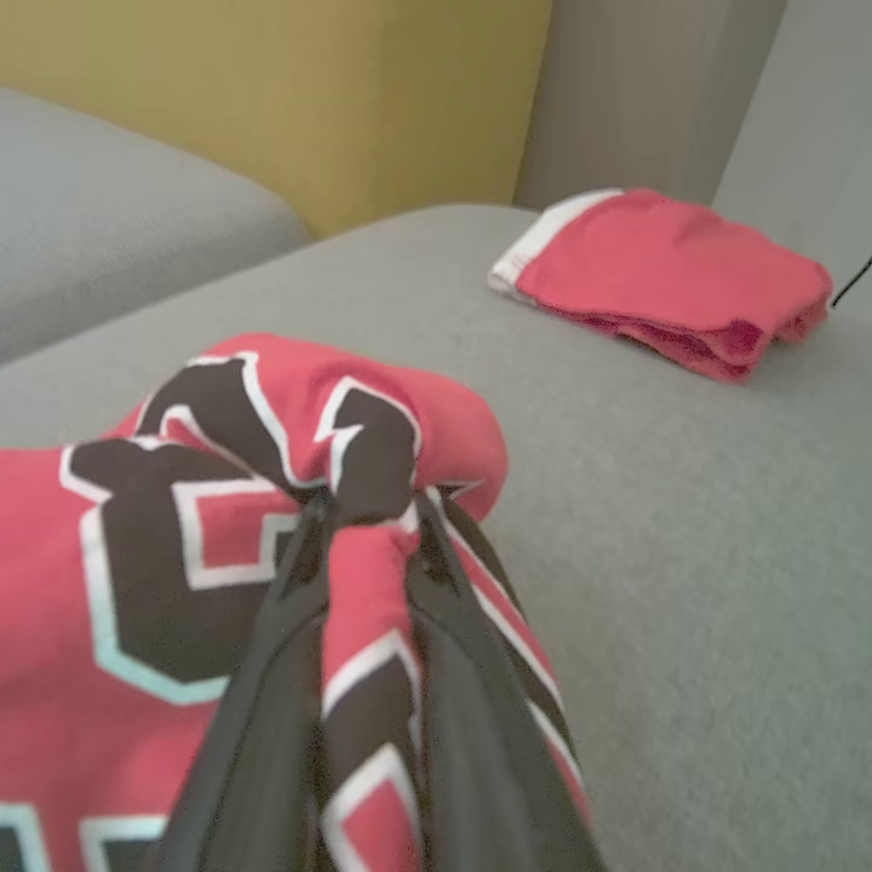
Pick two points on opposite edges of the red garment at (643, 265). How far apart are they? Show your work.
Actual size ≈ 17.2 cm
Endpoints: (538, 222), (807, 333)
Size in pixels = √((807 − 538)² + (333 − 222)²) = 291 px
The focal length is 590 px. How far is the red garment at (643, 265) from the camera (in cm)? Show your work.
Depth = focal length × actual size ÷ size in pixels = 590 × 17.2 ÷ 291 = 34.9 cm
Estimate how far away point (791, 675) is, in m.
0.19
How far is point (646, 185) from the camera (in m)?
0.71
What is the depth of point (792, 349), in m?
0.35
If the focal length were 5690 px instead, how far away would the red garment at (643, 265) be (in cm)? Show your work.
Depth = focal length × actual size ÷ size in pixels = 5690 × 17.2 ÷ 291 = 336.3 cm
